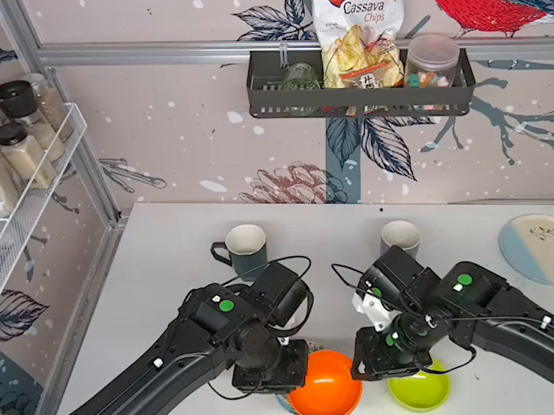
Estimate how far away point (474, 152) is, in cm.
119.6
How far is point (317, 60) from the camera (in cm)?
87.4
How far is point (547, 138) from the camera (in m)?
1.174
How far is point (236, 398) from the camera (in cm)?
63.3
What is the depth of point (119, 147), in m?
1.137
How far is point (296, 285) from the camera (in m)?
0.623
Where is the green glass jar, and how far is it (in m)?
(299, 77), 0.946 m
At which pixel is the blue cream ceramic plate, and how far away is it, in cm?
(538, 247), 115.8 cm
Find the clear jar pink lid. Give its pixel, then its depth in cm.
(433, 60), 82.9 cm
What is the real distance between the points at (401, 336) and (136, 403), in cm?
32.8
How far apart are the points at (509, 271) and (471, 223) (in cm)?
15.9
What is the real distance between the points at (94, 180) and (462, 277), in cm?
95.6
